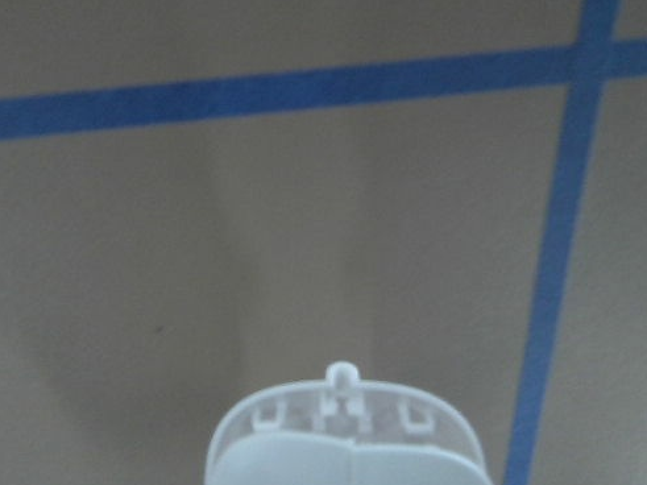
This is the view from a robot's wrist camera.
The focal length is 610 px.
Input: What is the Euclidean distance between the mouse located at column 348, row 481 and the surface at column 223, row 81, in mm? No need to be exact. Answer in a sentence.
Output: The distance separating the mouse located at column 348, row 481 and the surface at column 223, row 81 is roughly 102mm.
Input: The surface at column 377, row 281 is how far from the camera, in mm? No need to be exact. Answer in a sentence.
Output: The camera is separated from the surface at column 377, row 281 by 192mm.
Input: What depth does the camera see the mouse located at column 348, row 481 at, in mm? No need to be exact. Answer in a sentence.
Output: The mouse located at column 348, row 481 appears at a camera distance of 132mm.
